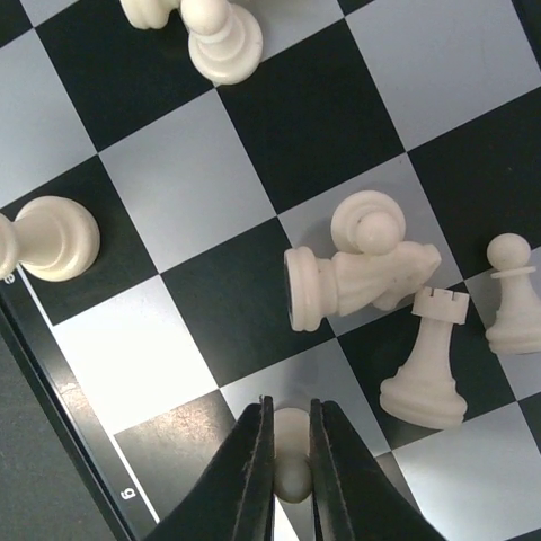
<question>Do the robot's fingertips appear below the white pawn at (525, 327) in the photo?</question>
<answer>yes</answer>
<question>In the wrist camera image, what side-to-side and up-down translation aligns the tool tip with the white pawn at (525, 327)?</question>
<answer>right by 0.05 m / up by 0.02 m</answer>
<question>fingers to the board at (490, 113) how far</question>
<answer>0.08 m</answer>
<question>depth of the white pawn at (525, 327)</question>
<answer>0.09 m</answer>
